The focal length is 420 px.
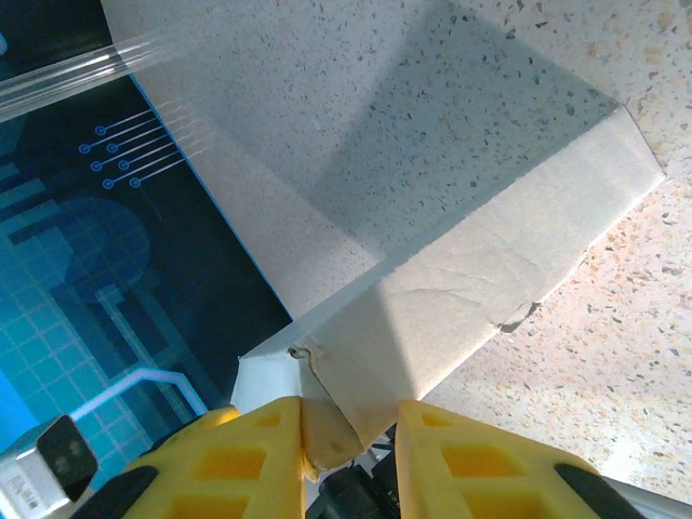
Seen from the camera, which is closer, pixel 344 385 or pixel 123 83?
pixel 344 385

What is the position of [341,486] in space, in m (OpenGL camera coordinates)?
(-0.007, -0.235, -0.445)

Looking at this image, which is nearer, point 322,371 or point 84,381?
point 322,371

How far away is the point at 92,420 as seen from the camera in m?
0.664

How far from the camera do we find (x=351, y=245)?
14.26 inches

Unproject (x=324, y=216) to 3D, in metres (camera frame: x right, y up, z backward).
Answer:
(-0.020, 0.042, -0.377)

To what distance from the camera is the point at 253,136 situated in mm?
413

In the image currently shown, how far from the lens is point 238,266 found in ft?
2.559

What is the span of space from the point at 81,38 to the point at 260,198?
49.3 cm

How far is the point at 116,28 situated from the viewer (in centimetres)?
63.4

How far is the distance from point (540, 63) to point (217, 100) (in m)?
0.369

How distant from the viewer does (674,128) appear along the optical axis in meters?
0.125

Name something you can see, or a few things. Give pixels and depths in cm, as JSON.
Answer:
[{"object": "box", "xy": [487, 270], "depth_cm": 11.3}]

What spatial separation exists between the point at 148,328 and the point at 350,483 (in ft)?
1.477

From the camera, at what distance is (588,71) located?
136 mm

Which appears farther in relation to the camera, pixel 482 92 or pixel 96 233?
pixel 96 233

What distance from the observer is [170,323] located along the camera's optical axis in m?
0.726

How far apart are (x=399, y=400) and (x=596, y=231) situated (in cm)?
8.1
